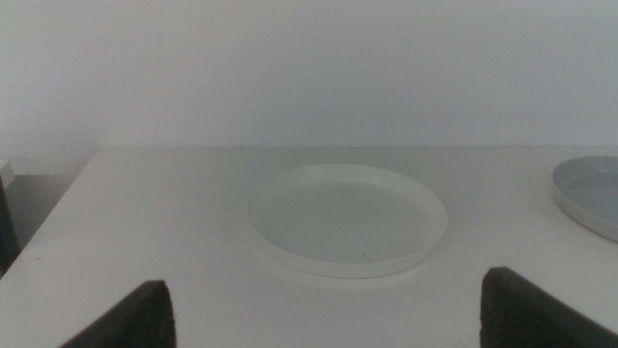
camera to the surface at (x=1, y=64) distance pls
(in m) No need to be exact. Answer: 0.61
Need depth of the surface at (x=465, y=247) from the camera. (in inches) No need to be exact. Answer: 18
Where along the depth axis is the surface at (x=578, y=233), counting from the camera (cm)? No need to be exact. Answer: 47
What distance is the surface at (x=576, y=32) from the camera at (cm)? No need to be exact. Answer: 60
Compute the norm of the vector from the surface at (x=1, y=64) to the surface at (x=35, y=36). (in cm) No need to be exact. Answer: 6
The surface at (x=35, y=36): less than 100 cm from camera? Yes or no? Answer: Yes
